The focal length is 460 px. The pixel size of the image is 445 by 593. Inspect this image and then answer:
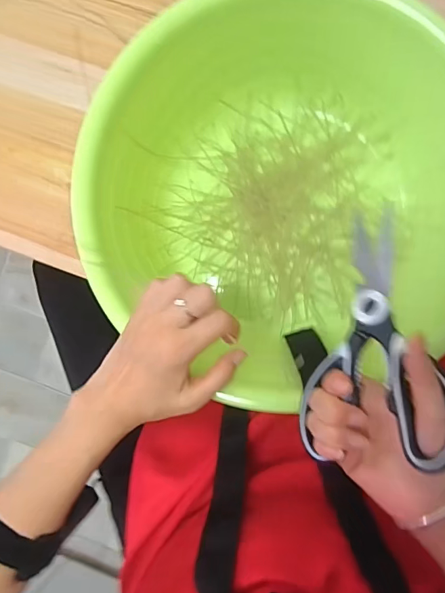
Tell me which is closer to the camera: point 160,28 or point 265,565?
point 265,565

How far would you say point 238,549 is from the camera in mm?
354

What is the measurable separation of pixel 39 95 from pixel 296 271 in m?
0.35

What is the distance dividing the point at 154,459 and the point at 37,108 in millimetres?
409

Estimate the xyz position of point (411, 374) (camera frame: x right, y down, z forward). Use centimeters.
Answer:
(12.1, 5.1, 28.4)

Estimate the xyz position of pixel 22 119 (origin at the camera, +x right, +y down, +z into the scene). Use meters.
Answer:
(-0.224, -0.196, 0.543)

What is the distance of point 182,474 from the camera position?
456 mm

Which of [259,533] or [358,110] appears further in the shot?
[358,110]

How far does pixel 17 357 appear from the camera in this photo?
1.09m

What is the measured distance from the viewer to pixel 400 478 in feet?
0.94

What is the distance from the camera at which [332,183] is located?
0.49m

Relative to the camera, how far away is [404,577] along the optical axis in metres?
0.33

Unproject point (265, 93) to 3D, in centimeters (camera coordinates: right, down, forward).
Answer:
(4.6, -21.0, 49.6)

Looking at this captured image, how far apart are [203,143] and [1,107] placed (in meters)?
0.24

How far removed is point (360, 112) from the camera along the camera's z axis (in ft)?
1.57

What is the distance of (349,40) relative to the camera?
16.95 inches

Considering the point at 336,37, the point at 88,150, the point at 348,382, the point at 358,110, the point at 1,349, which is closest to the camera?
the point at 348,382

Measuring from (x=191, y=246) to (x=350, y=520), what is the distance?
0.980ft

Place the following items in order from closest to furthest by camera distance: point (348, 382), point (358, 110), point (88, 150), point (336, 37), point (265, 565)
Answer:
point (348, 382) → point (265, 565) → point (88, 150) → point (336, 37) → point (358, 110)

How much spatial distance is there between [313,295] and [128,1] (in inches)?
15.04

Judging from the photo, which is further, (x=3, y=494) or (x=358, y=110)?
(x=358, y=110)

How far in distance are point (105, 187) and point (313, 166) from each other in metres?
0.21

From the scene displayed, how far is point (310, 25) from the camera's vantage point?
1.414 feet
